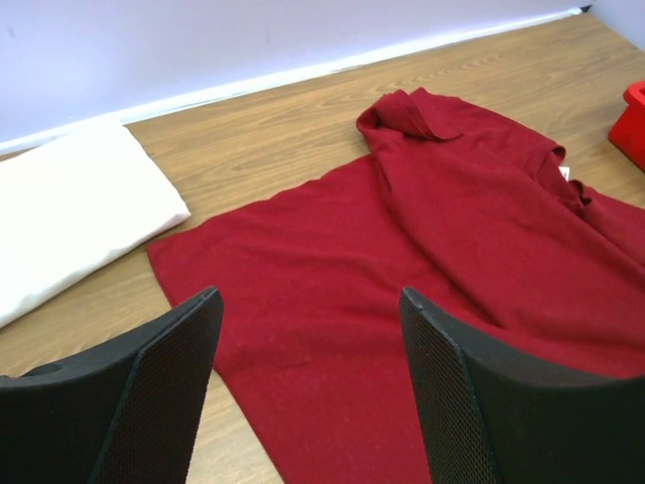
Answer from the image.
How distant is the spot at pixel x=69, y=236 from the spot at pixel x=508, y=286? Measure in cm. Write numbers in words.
forty-seven centimetres
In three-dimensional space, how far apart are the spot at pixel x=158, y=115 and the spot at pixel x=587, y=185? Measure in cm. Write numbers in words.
sixty centimetres
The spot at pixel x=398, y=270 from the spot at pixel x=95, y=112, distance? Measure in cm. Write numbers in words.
forty-eight centimetres
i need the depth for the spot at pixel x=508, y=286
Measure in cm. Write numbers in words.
forty-three centimetres
